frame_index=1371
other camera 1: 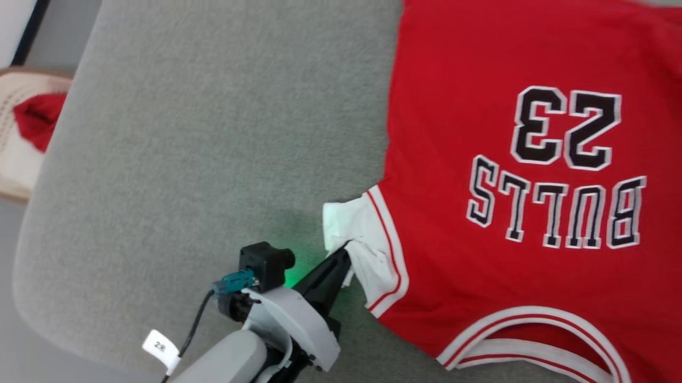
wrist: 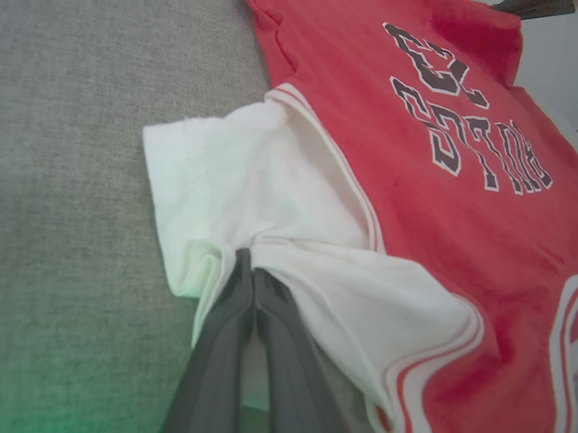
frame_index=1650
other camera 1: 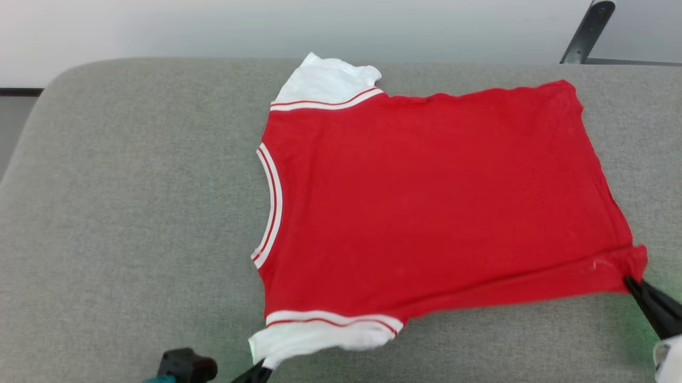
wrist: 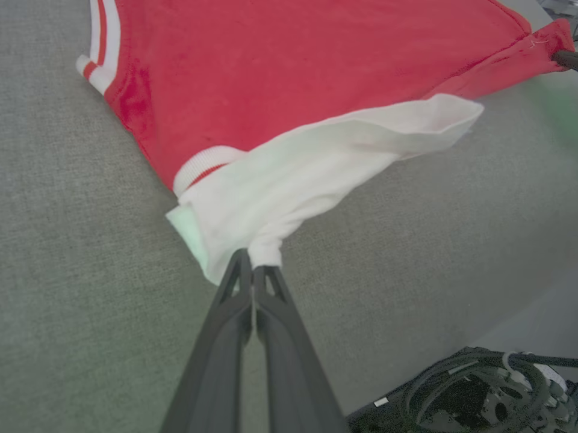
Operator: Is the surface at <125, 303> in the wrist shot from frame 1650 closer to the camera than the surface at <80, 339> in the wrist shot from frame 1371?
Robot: No.
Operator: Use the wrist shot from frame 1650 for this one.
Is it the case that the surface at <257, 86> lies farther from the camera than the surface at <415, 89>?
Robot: No.
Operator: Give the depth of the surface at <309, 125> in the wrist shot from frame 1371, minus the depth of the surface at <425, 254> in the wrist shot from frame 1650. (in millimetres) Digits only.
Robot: -73
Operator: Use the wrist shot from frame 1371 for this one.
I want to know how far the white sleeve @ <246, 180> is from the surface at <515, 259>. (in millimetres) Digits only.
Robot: 136
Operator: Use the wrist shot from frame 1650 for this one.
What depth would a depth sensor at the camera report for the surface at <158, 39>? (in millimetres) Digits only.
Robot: 151
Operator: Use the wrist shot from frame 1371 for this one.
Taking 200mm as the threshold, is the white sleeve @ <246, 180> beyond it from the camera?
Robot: No.
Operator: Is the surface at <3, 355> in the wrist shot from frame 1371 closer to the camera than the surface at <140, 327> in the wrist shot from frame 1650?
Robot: Yes.
